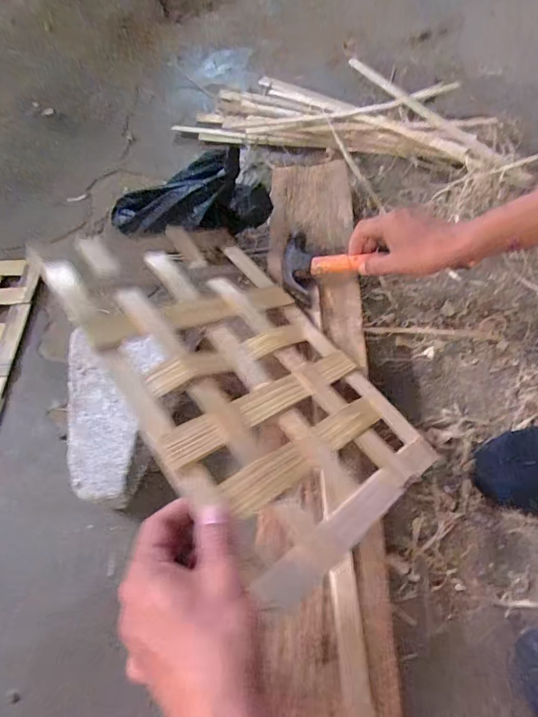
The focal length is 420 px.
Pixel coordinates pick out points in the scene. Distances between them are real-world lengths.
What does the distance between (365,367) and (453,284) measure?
0.712 ft

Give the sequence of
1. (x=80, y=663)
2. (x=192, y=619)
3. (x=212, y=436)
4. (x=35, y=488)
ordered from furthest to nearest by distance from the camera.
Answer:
(x=35, y=488)
(x=80, y=663)
(x=212, y=436)
(x=192, y=619)

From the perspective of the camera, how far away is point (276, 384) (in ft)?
1.252

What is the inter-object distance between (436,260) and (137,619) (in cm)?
38.5

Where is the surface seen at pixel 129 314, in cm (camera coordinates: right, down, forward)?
(-11.8, -3.8, 35.5)

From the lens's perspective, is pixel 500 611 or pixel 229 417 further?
pixel 500 611

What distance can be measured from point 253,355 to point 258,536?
167mm

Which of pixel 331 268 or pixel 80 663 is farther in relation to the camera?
pixel 331 268

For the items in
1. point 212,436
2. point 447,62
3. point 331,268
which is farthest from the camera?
point 447,62

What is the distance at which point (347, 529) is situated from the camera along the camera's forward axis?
0.315 metres

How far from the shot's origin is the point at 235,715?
0.576 ft

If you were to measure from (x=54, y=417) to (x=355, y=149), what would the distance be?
2.011 ft

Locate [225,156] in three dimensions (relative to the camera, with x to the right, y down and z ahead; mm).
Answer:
(-50, -232, 483)

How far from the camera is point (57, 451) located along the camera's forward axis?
454 mm

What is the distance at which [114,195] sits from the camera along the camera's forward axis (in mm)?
676

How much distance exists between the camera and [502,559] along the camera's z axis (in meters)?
0.396

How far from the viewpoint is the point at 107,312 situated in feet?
1.122

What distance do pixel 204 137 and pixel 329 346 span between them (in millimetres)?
498

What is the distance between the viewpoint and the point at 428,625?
0.370 metres

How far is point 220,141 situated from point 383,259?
0.438 m

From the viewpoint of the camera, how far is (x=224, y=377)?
359 mm

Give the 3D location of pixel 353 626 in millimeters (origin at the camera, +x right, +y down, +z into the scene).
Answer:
(67, 214, 336)

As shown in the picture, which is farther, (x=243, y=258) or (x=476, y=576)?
(x=243, y=258)
